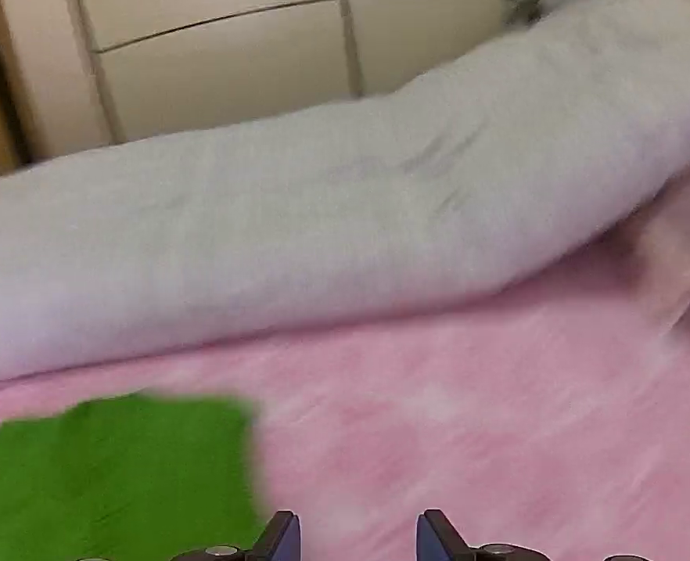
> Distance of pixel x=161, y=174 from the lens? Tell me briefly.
Pixel x=161, y=174 sits 0.84 meters from the camera.
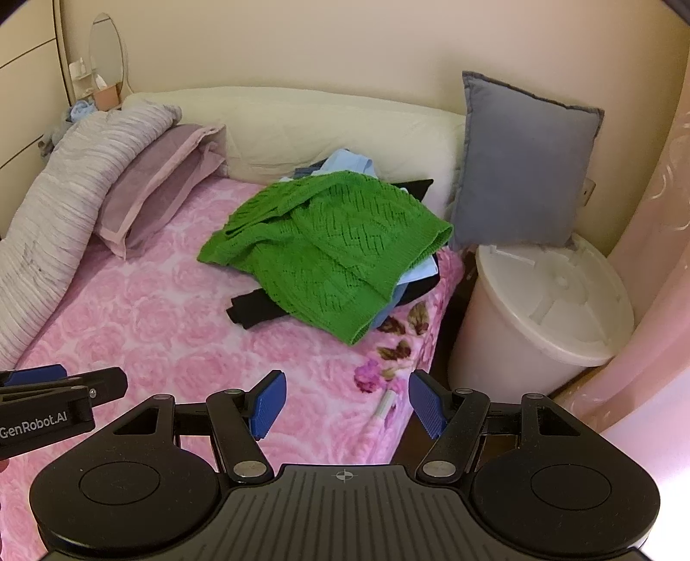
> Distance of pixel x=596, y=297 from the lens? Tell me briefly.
Pixel x=596, y=297 sits 0.67 meters from the camera.
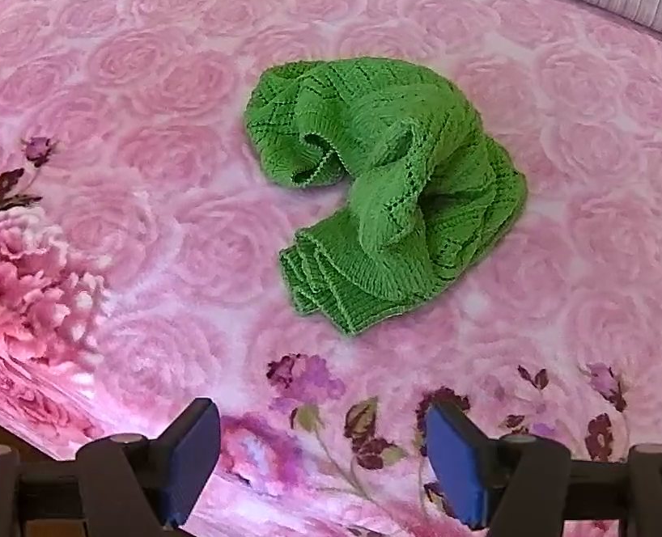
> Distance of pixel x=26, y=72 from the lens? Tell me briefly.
Pixel x=26, y=72 sits 0.68 meters from the camera.
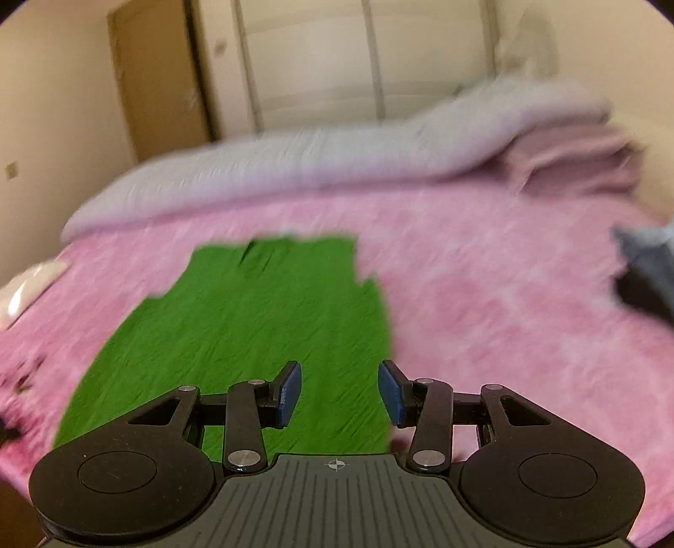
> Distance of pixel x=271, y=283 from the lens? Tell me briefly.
Pixel x=271, y=283 sits 0.48 meters from the camera.
